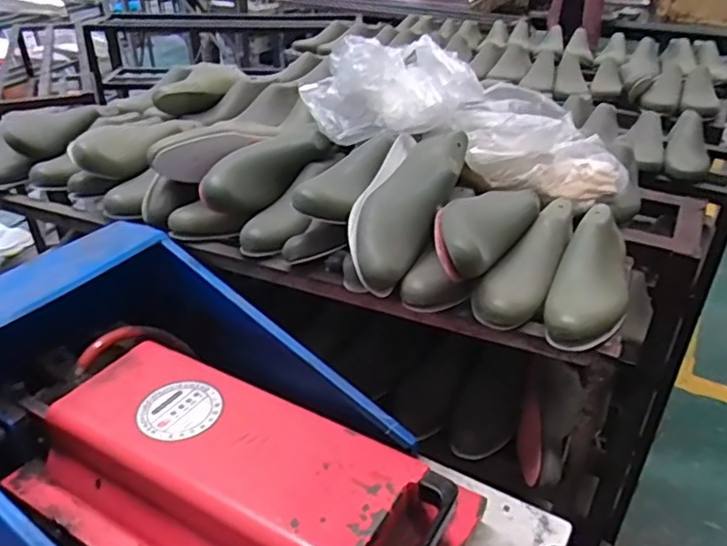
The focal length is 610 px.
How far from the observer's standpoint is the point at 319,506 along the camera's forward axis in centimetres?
60.2

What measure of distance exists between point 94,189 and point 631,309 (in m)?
0.966

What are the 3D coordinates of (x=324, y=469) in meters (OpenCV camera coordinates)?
(-0.041, 0.206, 0.645)

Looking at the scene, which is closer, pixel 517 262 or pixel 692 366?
pixel 517 262

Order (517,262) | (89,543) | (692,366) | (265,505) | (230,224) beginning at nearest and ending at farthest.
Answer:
(265,505)
(89,543)
(517,262)
(230,224)
(692,366)

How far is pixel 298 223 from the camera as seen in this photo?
0.871m

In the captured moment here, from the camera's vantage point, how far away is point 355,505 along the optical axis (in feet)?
1.982

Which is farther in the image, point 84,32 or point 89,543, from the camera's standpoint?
point 84,32

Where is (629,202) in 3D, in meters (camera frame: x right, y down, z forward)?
(0.417, -0.111, 0.960)

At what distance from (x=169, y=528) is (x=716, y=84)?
1.731m

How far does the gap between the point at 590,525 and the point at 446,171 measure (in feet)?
3.943

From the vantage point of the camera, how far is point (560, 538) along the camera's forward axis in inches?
28.83

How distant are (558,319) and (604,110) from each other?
70.5cm

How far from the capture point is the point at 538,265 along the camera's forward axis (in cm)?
78.4

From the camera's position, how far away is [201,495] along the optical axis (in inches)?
24.19

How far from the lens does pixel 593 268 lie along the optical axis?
760 millimetres

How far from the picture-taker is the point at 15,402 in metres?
0.747

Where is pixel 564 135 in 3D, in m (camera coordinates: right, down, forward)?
(0.322, -0.220, 0.983)

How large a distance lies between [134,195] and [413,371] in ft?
1.722

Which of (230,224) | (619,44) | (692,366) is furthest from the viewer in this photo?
(692,366)

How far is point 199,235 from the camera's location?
90.3 centimetres

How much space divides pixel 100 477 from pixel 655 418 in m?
1.247

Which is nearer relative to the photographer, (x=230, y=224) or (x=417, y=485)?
(x=417, y=485)
